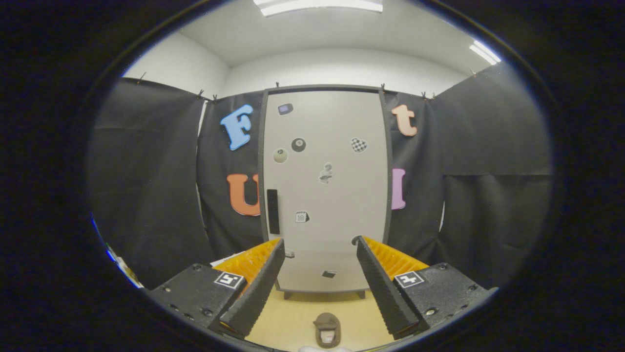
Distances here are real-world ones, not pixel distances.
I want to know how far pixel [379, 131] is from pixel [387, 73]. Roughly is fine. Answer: 125 centimeters
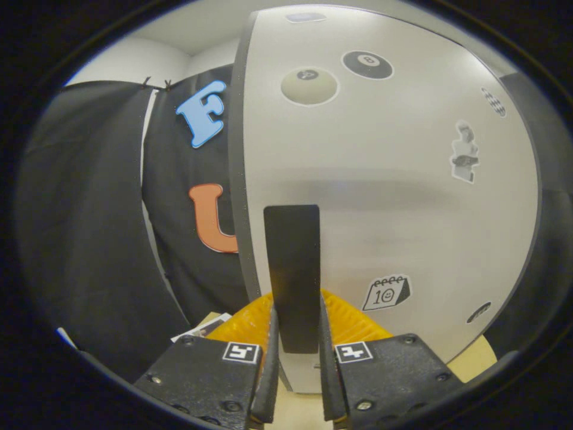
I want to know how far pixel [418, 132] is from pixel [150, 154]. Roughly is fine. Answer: 109 centimeters
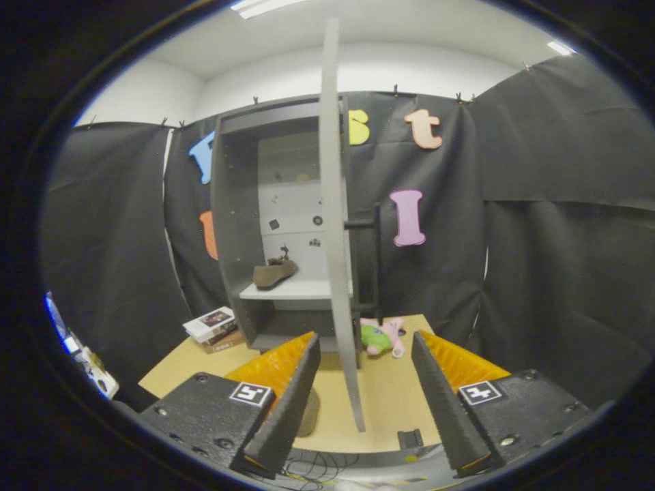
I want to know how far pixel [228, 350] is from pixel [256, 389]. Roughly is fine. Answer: 82 centimeters
